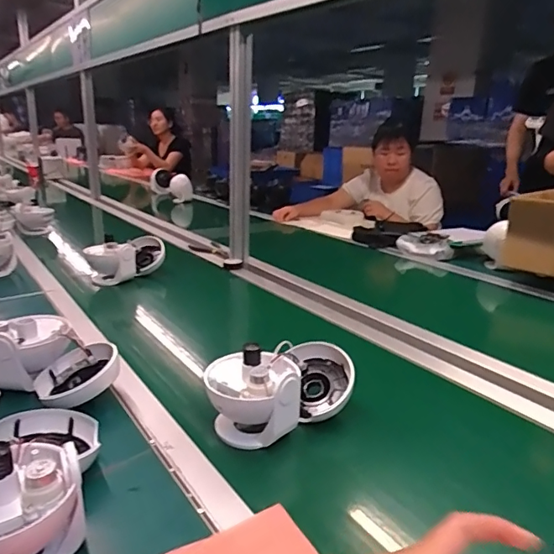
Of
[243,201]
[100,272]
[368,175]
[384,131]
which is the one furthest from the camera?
[368,175]

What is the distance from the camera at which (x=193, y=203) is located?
2301 millimetres

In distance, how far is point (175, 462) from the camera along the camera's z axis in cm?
55.3

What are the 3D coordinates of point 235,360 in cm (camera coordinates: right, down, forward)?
(-5.5, 11.0, 64.0)

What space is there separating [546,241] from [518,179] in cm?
111.4

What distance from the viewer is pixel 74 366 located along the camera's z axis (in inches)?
27.72

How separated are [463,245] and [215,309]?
750 mm

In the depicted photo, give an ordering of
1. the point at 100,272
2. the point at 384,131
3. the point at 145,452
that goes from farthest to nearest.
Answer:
the point at 384,131, the point at 100,272, the point at 145,452

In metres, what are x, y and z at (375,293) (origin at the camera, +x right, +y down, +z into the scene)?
(0.416, 0.069, 2.043)

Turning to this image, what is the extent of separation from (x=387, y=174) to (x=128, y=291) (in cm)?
123.9

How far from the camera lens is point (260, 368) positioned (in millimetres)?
579

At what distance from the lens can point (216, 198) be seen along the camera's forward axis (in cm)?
233.9

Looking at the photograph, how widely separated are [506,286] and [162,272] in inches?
36.06

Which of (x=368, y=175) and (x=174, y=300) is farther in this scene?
(x=368, y=175)

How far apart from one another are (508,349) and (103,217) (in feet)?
6.267

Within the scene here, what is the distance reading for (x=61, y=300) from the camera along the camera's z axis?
1.045m

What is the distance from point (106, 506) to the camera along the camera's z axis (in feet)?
1.634

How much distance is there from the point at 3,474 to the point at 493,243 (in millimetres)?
1258

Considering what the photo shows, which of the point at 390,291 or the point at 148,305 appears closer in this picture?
the point at 148,305

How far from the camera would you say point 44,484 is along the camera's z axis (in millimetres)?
396

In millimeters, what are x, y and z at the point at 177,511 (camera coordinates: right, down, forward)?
(-101, 238, 492)

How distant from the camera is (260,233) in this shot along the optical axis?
6.029 feet
